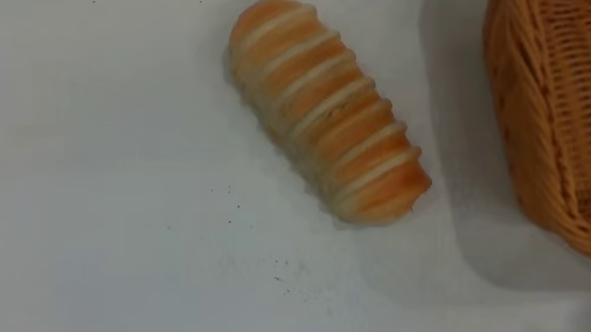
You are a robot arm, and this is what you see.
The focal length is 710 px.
To grasp the bread, the gripper must open about 6.4 cm.
The object referred to as the bread is roughly 14.5 cm long.
